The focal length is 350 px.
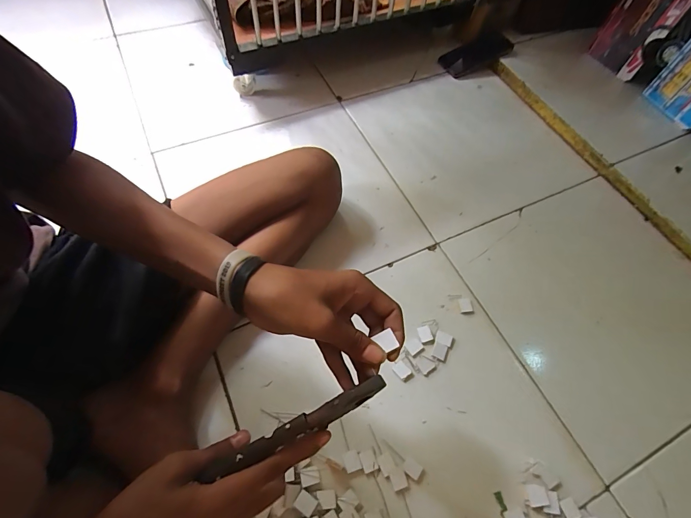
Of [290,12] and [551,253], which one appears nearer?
[551,253]

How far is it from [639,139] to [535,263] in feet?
1.382

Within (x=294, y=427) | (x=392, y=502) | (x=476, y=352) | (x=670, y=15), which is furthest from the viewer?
(x=670, y=15)

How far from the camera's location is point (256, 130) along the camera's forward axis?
0.695 metres

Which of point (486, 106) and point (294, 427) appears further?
point (486, 106)

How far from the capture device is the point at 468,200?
0.649 m

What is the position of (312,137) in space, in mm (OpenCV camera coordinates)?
(-66, -244, 703)

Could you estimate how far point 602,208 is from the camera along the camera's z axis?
2.141ft

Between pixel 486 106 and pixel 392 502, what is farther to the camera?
pixel 486 106

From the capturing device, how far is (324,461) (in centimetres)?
43.9

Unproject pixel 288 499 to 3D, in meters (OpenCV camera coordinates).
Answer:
(-0.067, 0.284, 0.415)

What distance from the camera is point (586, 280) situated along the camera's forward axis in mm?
603

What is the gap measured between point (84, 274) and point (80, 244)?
3.5cm

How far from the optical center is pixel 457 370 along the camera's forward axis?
0.507 metres

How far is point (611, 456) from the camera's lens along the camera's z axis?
0.462 m

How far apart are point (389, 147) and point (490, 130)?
21.6cm

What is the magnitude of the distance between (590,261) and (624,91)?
0.457 meters

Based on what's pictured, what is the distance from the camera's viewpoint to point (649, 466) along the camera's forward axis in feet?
1.502

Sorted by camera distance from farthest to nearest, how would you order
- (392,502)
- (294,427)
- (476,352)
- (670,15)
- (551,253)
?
(670,15), (551,253), (476,352), (392,502), (294,427)

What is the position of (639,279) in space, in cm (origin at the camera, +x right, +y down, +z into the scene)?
(50.9, 3.5, 60.9)

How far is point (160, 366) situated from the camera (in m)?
0.443

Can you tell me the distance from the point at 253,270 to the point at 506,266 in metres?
0.469

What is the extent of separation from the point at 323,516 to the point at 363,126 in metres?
0.655
